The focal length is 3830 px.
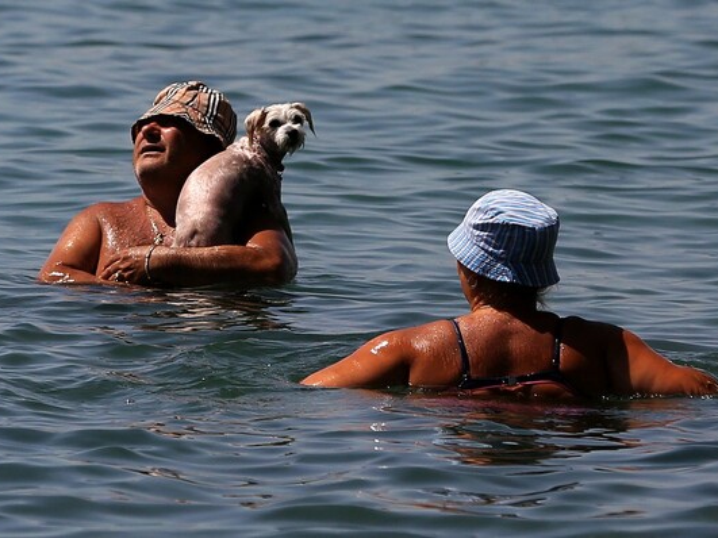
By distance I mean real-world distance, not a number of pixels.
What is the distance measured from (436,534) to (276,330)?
543 cm

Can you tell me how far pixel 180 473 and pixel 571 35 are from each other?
23.9m

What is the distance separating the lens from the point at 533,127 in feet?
92.2

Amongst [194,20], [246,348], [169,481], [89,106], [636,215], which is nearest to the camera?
[169,481]

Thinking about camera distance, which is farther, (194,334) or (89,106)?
(89,106)

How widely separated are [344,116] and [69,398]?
48.3 feet

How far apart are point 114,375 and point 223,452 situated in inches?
85.9

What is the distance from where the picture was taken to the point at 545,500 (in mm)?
11483

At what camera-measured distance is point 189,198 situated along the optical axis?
17642mm

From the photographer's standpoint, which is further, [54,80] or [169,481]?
[54,80]

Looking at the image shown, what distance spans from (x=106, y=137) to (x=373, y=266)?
7.23 m

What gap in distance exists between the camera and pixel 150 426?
42.5 ft

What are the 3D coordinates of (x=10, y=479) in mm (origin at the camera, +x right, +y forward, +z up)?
(-1087, 11939, -655)

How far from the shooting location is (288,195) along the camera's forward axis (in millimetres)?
24110

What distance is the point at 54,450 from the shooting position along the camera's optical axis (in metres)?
12.5

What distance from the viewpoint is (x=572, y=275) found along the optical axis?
65.4ft

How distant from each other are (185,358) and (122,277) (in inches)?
114

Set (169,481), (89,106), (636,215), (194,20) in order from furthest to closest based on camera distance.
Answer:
(194,20), (89,106), (636,215), (169,481)

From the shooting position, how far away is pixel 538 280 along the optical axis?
1279 centimetres

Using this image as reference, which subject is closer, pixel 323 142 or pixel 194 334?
pixel 194 334

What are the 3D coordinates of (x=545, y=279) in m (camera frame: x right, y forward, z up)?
(0.62, 12.83, -0.03)

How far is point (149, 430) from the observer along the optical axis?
42.1ft

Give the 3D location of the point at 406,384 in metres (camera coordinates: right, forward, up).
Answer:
(0.16, 12.99, -0.39)
